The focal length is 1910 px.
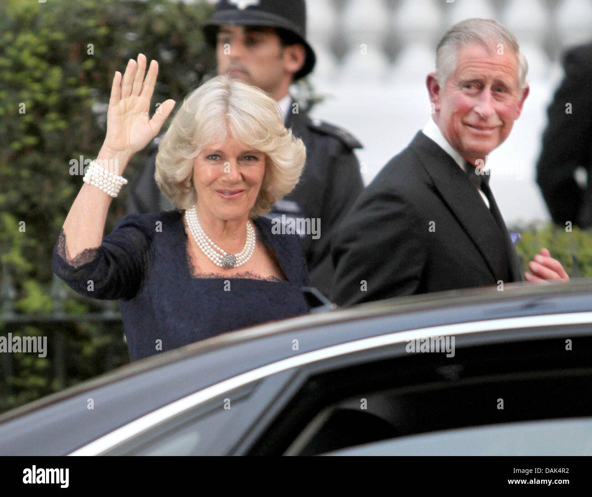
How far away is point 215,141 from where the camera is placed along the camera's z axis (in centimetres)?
516

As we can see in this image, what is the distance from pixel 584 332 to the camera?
3.20 meters

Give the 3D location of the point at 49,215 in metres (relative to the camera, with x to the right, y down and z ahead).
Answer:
(-1.30, -0.17, 10.13)

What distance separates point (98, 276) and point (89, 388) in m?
1.16

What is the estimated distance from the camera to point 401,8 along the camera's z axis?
15.2 meters

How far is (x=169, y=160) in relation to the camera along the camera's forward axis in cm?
525

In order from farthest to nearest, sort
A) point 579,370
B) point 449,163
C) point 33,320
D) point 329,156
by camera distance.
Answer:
point 33,320, point 329,156, point 449,163, point 579,370

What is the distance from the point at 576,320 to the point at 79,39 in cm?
723

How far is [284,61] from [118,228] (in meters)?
2.98

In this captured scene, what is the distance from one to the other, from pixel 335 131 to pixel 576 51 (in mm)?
2509

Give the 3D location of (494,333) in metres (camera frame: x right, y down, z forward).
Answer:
(0.33, 0.14, 3.20)

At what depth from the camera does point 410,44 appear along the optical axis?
49.4ft

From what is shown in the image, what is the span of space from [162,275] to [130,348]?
209 millimetres

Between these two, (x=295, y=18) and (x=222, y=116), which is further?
(x=295, y=18)

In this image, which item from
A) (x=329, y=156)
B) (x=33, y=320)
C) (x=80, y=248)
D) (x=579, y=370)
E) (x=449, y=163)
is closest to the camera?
(x=579, y=370)

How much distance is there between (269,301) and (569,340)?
1994mm

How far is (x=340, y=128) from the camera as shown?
803 centimetres

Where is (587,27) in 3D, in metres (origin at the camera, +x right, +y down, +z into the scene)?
(2.31, -1.76, 15.16)

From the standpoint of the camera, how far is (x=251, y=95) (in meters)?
5.30

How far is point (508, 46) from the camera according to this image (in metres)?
5.57

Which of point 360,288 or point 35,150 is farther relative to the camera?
point 35,150

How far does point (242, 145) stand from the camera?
5191 millimetres

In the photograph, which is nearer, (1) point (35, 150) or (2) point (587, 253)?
(2) point (587, 253)
